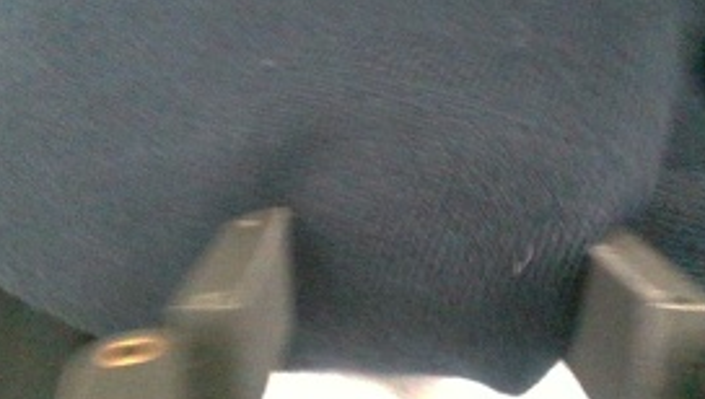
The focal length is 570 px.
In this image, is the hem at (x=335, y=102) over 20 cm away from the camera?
no

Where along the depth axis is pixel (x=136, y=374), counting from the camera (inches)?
Pixel (x=136, y=374) sits about 2.4 in away.

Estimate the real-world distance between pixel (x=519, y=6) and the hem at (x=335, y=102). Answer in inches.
I'd say 1.6 in.

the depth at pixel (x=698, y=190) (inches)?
That's 3.8 in.

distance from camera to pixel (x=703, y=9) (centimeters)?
Its depth is about 13.5 cm.

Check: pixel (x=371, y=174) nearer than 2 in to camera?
no

